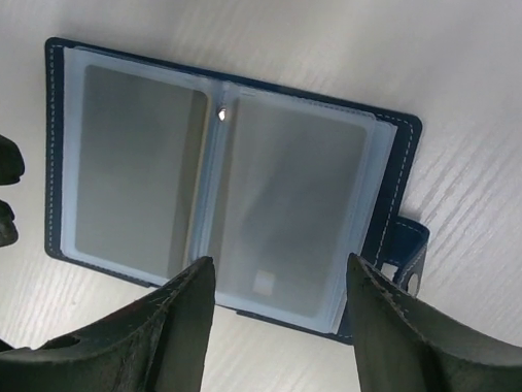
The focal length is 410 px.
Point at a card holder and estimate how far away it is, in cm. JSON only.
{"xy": [178, 164], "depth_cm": 17.0}
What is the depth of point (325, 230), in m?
0.167
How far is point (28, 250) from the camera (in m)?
0.205
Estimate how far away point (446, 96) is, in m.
0.151
